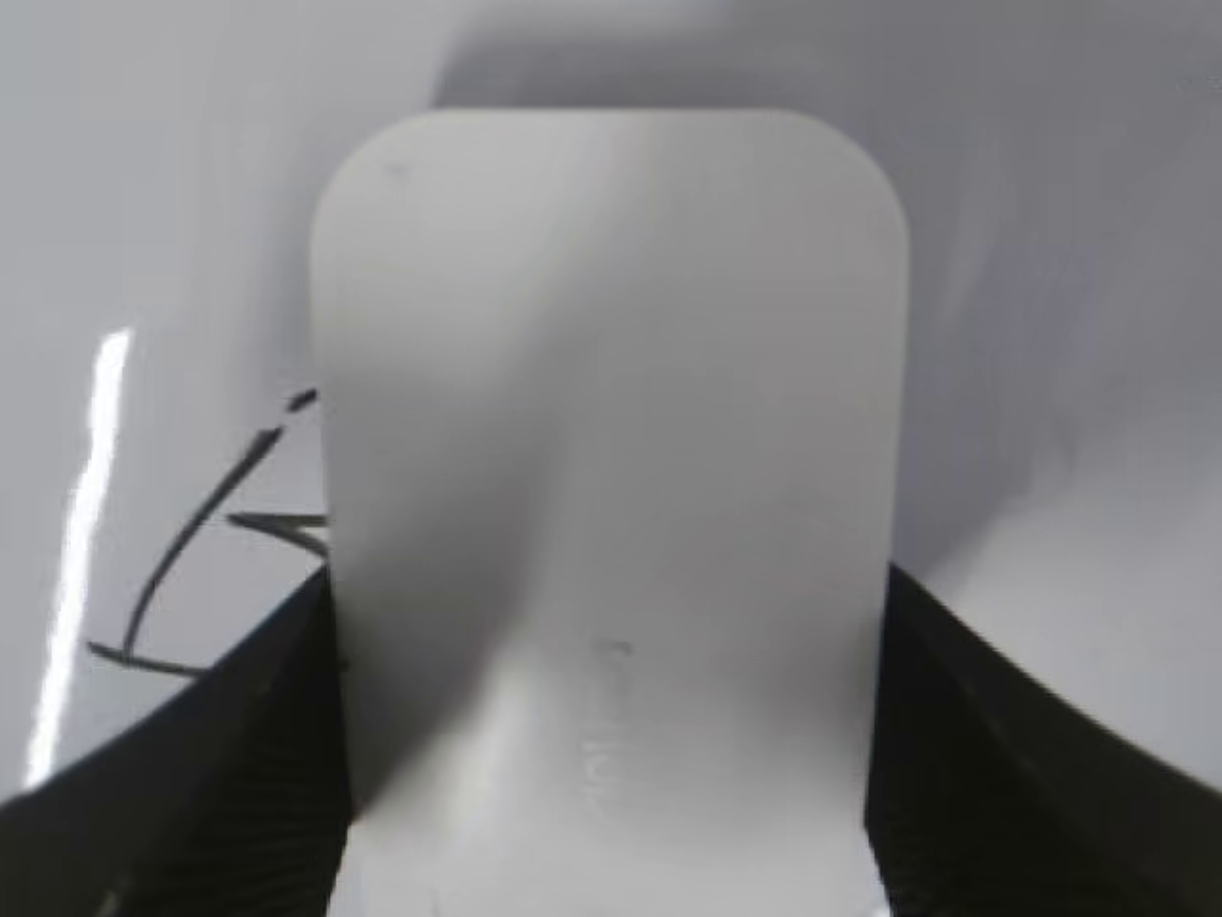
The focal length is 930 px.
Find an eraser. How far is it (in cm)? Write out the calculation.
Location: (613, 480)
Endpoints: (331, 513), (890, 513)
Span in pixels = 890 - 331 = 559 px
True span ≈ 6.1 cm
Distance from the camera = focal length · true span / span in pixels = 930 · 6.1 / 559 = 10.1 cm
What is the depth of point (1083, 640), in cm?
13.9
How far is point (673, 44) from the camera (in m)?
0.122
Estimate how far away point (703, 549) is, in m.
0.102
